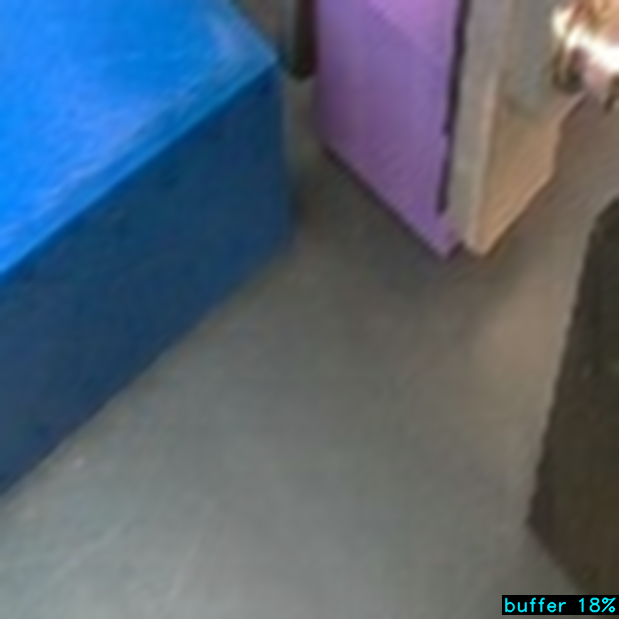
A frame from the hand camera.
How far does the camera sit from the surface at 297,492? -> 133 mm
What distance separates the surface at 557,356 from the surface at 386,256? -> 30 mm
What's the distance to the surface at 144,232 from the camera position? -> 129 mm
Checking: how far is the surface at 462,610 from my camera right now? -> 124 mm
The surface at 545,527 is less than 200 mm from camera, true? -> Yes
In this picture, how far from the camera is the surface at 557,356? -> 141 mm
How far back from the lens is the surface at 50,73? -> 131 mm
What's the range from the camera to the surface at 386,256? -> 151 mm
